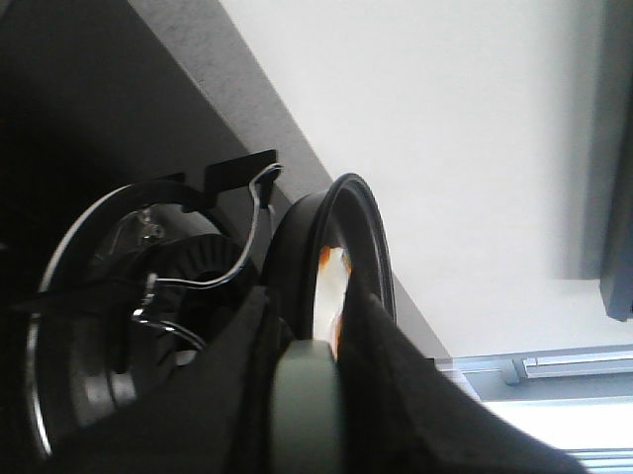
Tell me the distance from the viewpoint to the spot at pixel column 128, row 230. Answer: 250 millimetres
Give me the depth of the spot at pixel column 359, row 81. Answer: 460 millimetres
From where the camera stands, is the spot at pixel column 453, row 245 or the spot at pixel column 304, row 88 closer? Answer: the spot at pixel column 304, row 88
What distance is the spot at pixel column 147, row 33 from the camera at? Answer: 314 millimetres
Work out how far the spot at pixel column 453, row 245 is from the spot at pixel column 359, row 81. Answer: 355 millimetres
What's the camera depth reading for the spot at pixel column 50, row 118? Answer: 231 millimetres
What depth would a depth sensor at the camera report for the spot at pixel column 43, row 23? Answer: 237 millimetres
Measure how far the spot at pixel column 304, row 88 and the spot at pixel column 147, row 33 are from each other. Answer: 187 millimetres
